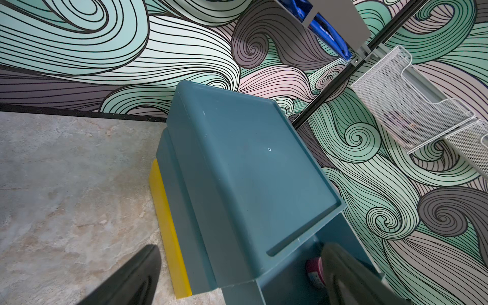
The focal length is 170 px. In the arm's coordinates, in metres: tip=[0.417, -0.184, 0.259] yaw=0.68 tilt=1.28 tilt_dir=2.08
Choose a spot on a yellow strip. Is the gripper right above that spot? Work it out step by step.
Yellow strip: pixel (182, 288)
Where the gripper would land: (157, 301)
Offset right in the image ≈ 0.022 m
Offset up in the image ≈ 0.011 m
Image right, in the arm's axes = (cos(yaw), sin(yaw)) = (cos(0.68), sin(0.68)) = (0.778, 0.629)
Image up, in the arm's axes = (-sin(yaw), cos(yaw)) = (-0.629, 0.778)
Move = offset right × image right + offset up × image up = 0.022 × (0.778, 0.629) + 0.011 × (-0.629, 0.778) = (0.010, 0.022) m
Target = tip + move = (0.417, -0.184) + (0.010, 0.022) = (0.427, -0.162) m
Distance to move = √(0.010² + 0.022²) = 0.024 m
Lined up (within 0.02 m)? 0.024 ≥ 0.02, so no
